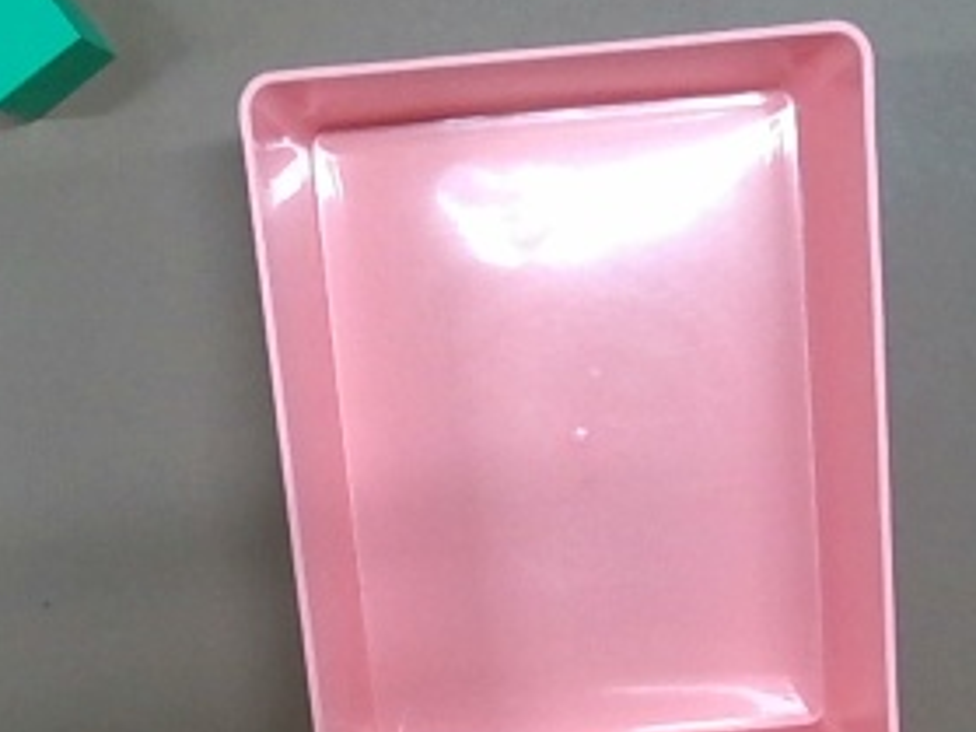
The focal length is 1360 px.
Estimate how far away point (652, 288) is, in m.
0.62
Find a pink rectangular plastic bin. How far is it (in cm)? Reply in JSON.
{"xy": [571, 278], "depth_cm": 61.8}
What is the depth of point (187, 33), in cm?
59.9
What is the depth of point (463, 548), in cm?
64.3
